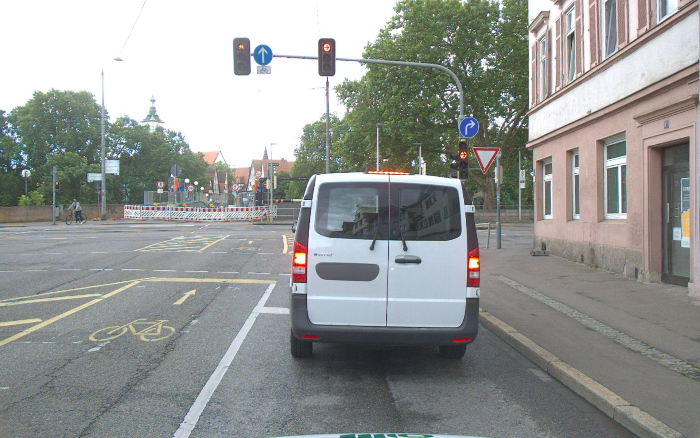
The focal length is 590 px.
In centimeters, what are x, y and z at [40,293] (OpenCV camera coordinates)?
(-538, 127, 1006)

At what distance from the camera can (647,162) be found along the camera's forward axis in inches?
454

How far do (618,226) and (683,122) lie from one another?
3.26 meters

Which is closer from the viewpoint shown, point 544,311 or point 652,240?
point 544,311

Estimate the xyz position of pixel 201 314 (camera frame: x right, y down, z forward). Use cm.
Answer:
(-221, 135, 844)

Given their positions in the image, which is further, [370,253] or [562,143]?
[562,143]

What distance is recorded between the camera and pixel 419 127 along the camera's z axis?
139 ft

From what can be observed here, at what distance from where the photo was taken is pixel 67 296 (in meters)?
9.70

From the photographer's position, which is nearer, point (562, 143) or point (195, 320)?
point (195, 320)

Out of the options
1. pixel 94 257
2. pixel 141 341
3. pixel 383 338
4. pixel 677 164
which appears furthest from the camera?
pixel 94 257

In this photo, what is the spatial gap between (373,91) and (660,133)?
33.5m

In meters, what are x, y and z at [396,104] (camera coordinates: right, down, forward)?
(2.93, -7.52, 42.12)

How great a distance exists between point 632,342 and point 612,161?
7819 millimetres

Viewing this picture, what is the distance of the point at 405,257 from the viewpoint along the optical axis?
5.42m

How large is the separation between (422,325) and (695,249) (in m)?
6.74

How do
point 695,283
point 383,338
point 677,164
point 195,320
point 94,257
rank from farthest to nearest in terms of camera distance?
point 94,257 → point 677,164 → point 695,283 → point 195,320 → point 383,338

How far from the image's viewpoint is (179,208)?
1799 inches

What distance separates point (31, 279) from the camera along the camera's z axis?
12.0 metres

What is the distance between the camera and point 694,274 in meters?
9.98

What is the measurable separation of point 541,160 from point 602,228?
5383mm

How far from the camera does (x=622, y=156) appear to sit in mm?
13220

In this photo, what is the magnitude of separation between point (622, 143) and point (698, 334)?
6.90 m

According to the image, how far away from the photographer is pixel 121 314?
8.36 m
